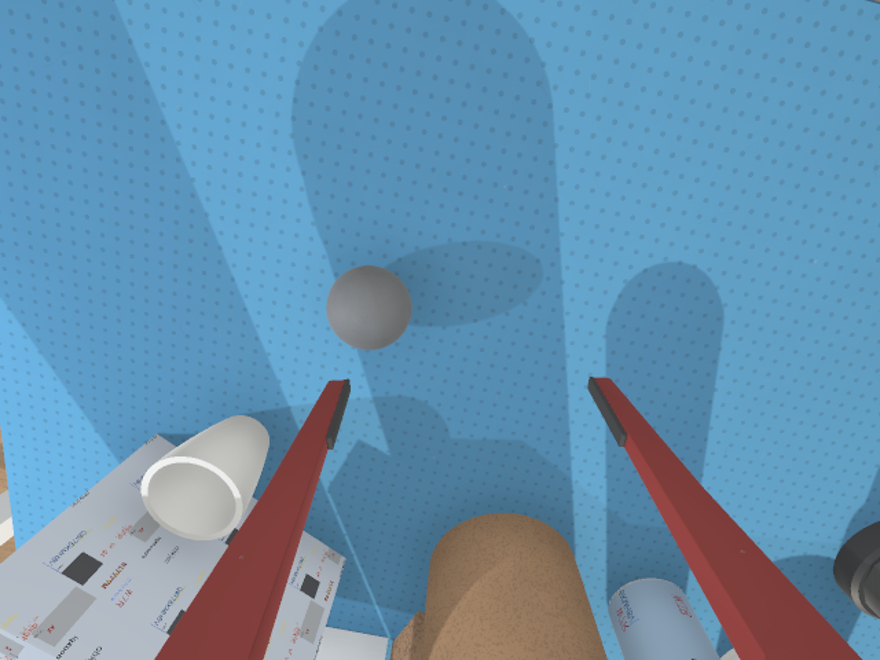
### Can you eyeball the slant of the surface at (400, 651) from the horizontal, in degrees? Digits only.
90

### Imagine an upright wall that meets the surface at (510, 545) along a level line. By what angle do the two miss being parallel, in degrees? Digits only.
1

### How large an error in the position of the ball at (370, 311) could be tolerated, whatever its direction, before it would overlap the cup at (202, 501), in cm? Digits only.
10

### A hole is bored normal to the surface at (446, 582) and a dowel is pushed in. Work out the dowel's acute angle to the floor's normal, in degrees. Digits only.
89

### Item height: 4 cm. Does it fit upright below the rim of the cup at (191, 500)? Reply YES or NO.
YES

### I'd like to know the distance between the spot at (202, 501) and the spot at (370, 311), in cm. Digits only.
19

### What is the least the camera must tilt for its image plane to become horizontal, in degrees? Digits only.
19

